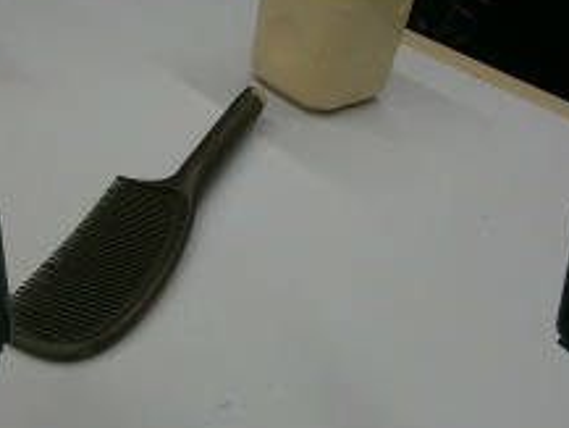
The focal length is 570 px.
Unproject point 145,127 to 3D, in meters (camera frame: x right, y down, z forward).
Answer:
(-0.085, -0.053, 0.342)

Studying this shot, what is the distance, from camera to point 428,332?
251 mm

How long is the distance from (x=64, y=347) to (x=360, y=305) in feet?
0.410

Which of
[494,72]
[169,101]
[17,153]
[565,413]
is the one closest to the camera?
[565,413]

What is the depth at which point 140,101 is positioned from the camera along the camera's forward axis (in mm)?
366

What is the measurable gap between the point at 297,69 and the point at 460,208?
0.447 ft

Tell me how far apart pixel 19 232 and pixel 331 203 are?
159mm

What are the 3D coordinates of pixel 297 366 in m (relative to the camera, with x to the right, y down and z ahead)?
(0.005, 0.059, 0.224)

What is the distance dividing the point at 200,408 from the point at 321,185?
0.159 meters

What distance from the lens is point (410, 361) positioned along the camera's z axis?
23.6 centimetres

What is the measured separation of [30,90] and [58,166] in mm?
90

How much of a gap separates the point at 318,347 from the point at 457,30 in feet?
6.806

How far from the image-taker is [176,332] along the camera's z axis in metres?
0.225

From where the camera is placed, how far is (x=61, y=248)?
0.242 meters

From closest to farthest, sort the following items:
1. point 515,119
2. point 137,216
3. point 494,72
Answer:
point 137,216, point 515,119, point 494,72

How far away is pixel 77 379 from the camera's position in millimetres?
199

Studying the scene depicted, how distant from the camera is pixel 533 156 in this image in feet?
1.303

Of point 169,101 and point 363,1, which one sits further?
point 169,101

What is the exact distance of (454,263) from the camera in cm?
29.1

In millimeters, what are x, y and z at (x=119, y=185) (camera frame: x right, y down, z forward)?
(-83, -14, 279)

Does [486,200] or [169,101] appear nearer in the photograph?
[486,200]

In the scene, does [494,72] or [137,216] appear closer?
[137,216]

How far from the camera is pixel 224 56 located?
44.5 centimetres
